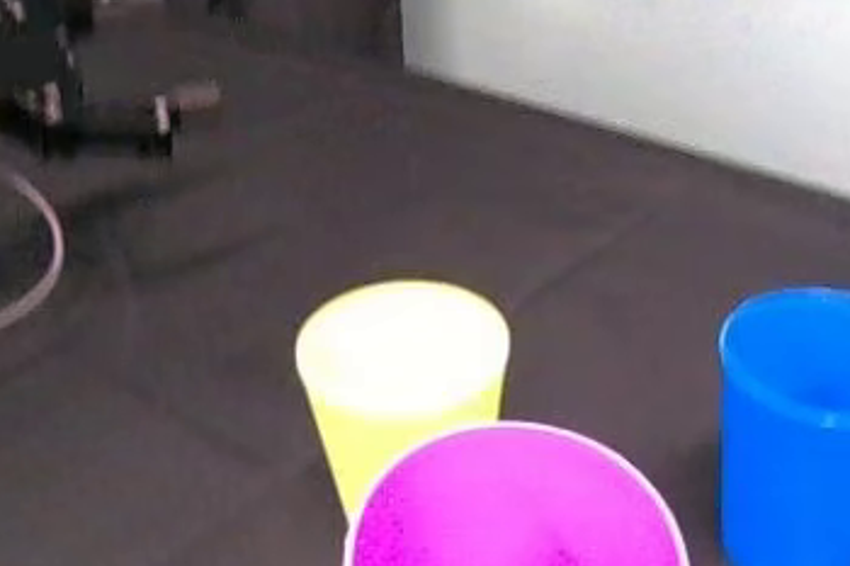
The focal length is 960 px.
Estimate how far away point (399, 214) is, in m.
0.532
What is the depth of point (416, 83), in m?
0.693
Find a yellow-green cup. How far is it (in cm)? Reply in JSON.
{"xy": [401, 360], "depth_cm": 31.8}
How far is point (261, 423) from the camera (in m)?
0.389
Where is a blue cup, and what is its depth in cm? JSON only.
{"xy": [839, 375], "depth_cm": 31.4}
